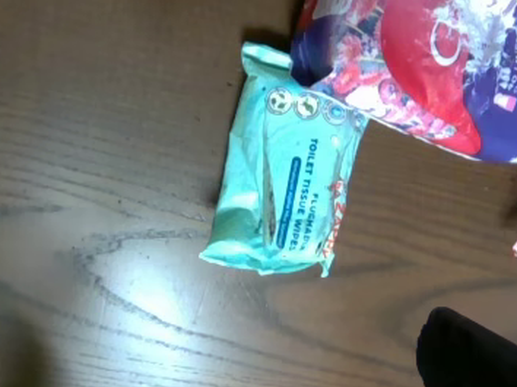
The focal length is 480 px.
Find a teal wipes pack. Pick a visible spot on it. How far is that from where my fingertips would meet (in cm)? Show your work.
Where the fingertips would meet: at (187, 335), depth ≈ 9.5 cm
Teal wipes pack: at (297, 132), depth ≈ 24.7 cm
Ahead = object depth − fingertip depth = 24.7 − 9.5 = 15.2 cm
Right of the fingertips ≈ 5.5 cm
Down from the fingertips ≈ -5.2 cm
Total distance = √(ahead² + right² + down²) = √(15.2² + 5.5² + (-5.2)²) = 17.0 cm
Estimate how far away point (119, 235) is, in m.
0.290
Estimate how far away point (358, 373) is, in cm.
32.5
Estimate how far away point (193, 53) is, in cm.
26.4
